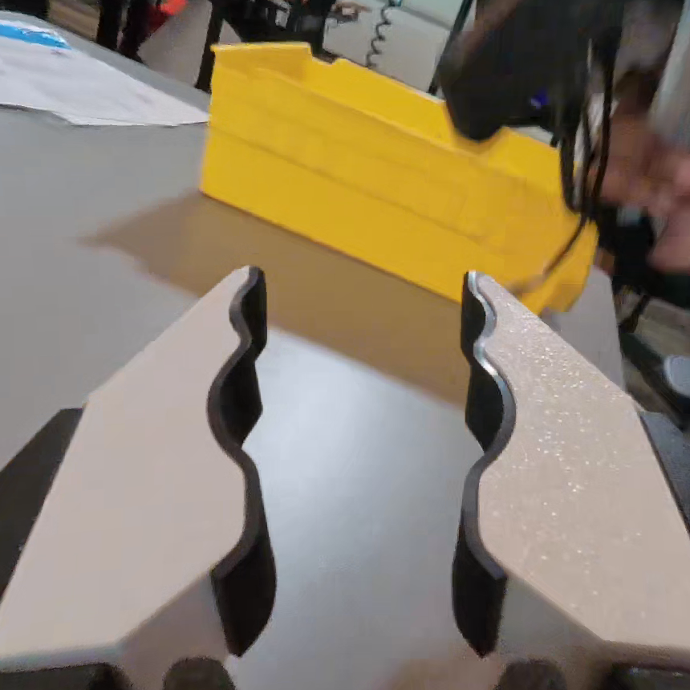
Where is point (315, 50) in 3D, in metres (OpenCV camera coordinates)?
(-0.161, -1.784, 3.900)

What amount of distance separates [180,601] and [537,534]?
0.04 metres

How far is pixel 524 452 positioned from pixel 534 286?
382mm

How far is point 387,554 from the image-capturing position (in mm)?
240

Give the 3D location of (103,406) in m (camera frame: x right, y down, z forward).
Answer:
(-0.034, 0.009, 0.095)

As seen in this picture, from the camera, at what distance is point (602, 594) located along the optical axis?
67 millimetres

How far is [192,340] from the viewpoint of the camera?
10.9 cm

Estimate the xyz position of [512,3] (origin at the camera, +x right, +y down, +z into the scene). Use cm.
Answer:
(5.0, -10.0, 18.5)

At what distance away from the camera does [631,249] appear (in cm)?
34.1

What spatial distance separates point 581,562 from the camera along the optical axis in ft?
0.23

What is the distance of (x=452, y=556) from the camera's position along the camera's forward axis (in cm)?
24.9

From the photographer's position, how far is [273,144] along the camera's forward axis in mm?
446

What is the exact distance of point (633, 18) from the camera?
22.8 centimetres

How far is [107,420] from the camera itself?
9.2cm
